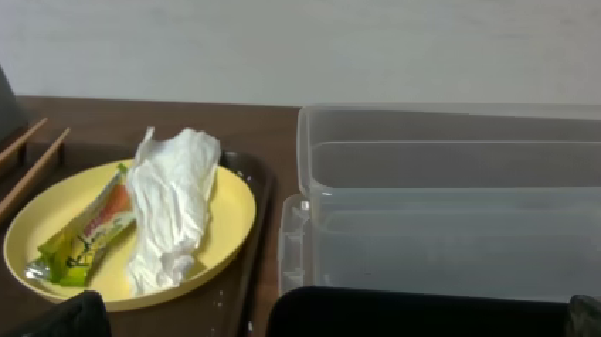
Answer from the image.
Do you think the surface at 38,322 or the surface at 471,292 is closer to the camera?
the surface at 38,322
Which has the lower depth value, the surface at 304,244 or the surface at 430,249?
the surface at 430,249
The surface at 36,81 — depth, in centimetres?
63.7 cm
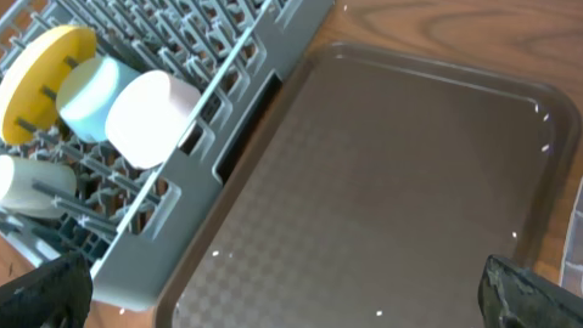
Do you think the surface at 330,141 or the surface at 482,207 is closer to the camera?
the surface at 482,207
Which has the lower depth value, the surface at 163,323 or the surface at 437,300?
the surface at 437,300
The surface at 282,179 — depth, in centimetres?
44.8 cm
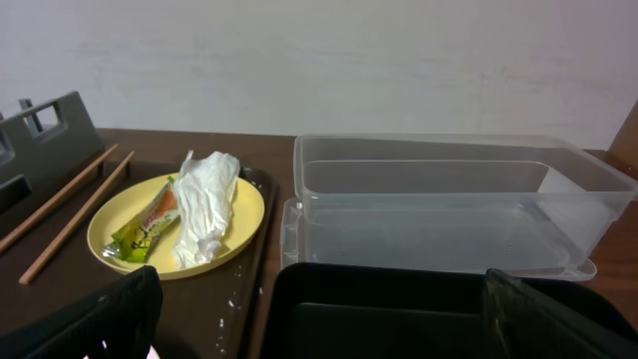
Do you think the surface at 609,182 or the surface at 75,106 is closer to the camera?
the surface at 609,182
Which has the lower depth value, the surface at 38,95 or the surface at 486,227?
the surface at 486,227
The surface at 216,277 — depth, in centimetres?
31.2 cm
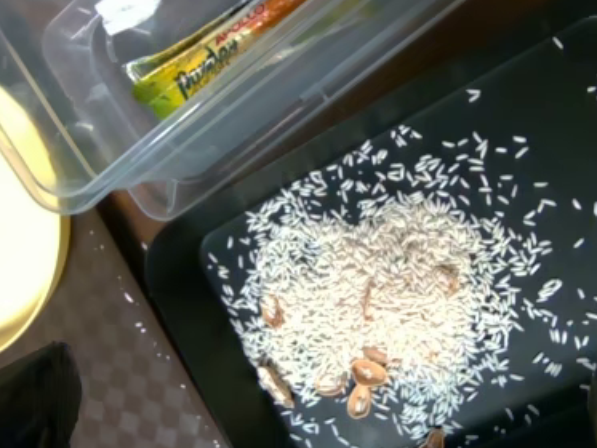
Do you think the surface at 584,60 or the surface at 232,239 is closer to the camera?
the surface at 584,60
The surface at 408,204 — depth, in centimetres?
26.2 cm
